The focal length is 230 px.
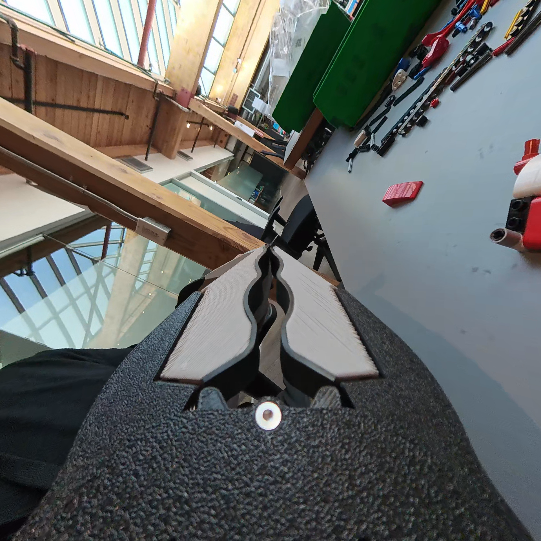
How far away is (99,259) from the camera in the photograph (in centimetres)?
348.9

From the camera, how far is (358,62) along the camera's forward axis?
0.418m

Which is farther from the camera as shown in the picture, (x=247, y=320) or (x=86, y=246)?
(x=86, y=246)

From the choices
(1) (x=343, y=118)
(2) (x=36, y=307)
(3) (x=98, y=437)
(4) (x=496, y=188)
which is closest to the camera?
(3) (x=98, y=437)

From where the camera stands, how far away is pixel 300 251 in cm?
154.2

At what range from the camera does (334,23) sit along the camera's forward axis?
571 mm

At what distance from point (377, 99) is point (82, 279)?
13.291ft

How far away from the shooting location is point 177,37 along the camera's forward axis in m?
4.254

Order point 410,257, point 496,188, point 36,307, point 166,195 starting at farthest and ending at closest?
point 36,307, point 166,195, point 410,257, point 496,188

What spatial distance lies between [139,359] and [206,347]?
0.020m

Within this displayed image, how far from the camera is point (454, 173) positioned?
170mm

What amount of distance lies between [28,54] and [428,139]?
3.158 m

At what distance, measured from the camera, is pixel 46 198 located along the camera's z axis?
2.516 m

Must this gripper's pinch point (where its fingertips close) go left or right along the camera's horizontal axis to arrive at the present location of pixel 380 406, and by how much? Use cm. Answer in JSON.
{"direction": "right", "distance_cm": 2.8}

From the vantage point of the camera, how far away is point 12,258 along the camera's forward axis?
2.589 meters

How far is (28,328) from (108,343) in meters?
0.774

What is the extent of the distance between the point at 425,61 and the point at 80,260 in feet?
14.116

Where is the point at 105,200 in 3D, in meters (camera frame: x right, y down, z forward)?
(-0.629, -0.267, 0.865)

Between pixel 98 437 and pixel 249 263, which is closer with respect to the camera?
pixel 98 437

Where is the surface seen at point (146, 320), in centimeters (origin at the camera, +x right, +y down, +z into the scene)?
(-176.8, 72.0, 324.8)

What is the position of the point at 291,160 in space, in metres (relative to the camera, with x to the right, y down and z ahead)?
(0.066, -0.349, 0.718)

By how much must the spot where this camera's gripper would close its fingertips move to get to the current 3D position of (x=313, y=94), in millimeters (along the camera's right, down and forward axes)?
(116, -459, 459)

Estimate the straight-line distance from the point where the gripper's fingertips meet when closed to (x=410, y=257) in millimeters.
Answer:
107

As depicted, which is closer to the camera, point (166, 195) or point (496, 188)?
point (496, 188)

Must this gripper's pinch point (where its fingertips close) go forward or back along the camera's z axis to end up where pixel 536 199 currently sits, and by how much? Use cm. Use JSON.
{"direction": "back", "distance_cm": 5.3}

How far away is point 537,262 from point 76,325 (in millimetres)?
3785

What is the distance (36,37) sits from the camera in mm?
2078
